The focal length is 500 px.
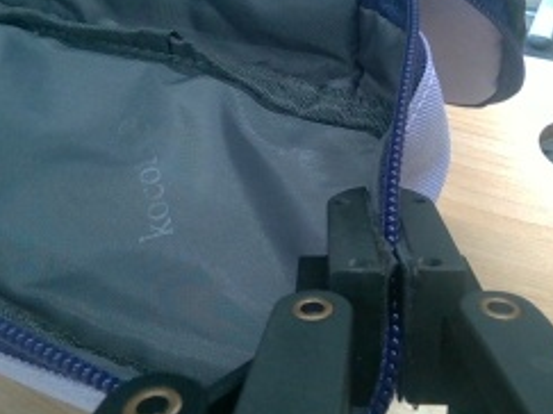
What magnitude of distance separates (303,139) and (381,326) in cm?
10.7

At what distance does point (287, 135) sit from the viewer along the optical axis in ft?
0.581

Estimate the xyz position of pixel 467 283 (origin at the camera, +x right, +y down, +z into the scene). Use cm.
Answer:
(3.0, 1.2, 7.6)

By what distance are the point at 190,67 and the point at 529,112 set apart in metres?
0.216

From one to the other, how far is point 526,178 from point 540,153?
0.023 metres

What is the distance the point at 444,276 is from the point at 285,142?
0.356 ft

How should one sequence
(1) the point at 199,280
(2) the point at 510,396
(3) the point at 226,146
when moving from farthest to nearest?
(3) the point at 226,146
(1) the point at 199,280
(2) the point at 510,396

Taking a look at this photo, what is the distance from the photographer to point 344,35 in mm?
176

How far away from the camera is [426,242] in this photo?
0.083 meters

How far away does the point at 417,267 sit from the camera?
0.076m

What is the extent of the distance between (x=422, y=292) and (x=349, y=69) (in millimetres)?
125

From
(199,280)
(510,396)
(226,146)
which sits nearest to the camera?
(510,396)

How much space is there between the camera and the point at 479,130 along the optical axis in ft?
0.959

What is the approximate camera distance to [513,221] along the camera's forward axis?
0.246 metres

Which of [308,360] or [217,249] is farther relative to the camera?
[217,249]

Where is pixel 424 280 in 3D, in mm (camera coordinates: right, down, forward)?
(23, 12, 75)

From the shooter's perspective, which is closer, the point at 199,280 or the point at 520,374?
the point at 520,374

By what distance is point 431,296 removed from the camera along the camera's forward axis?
7.5 centimetres

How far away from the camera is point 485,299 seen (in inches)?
2.76

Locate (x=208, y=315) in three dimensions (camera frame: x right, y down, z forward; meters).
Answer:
(-0.018, 0.029, 0.134)

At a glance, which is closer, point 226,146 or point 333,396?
point 333,396

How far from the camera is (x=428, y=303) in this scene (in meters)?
0.075

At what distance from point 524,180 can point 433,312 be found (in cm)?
22.1
